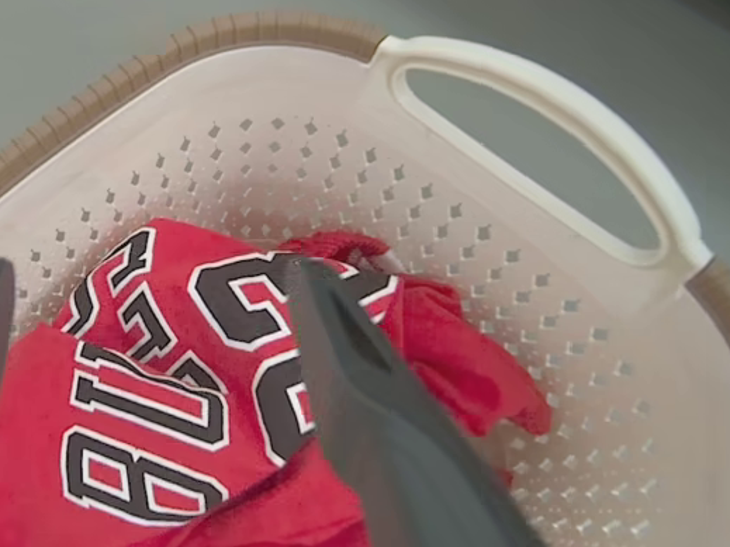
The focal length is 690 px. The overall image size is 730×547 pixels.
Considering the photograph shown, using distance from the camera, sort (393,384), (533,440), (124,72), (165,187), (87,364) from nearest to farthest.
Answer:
1. (393,384)
2. (124,72)
3. (87,364)
4. (165,187)
5. (533,440)

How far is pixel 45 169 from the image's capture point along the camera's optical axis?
20.9 cm

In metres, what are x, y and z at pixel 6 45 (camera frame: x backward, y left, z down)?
(-0.388, 0.225, -0.148)

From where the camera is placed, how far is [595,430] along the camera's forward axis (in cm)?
28.2

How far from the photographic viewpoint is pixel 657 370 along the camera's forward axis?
0.823 feet

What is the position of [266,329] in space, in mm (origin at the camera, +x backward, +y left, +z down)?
(-250, 35, 21)

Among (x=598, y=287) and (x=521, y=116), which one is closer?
(x=598, y=287)

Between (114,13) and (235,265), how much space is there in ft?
0.815

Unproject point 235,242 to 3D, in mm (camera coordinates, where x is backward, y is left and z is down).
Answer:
(-279, 52, -13)

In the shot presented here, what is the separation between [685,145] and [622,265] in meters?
0.243

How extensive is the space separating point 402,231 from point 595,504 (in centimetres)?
12.2

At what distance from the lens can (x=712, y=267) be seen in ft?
0.737

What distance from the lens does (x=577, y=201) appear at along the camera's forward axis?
0.418 m

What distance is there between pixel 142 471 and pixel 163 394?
2.8cm

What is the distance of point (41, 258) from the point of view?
23.8 cm

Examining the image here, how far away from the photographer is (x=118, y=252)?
10.22 inches

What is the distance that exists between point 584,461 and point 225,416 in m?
0.136

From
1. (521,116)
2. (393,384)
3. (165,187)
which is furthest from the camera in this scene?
(521,116)

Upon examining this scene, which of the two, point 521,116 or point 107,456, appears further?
point 521,116

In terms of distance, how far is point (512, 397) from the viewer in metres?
0.275

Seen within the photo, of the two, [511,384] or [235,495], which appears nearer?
[235,495]

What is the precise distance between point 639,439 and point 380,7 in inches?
11.96

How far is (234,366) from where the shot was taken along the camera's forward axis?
0.819 ft
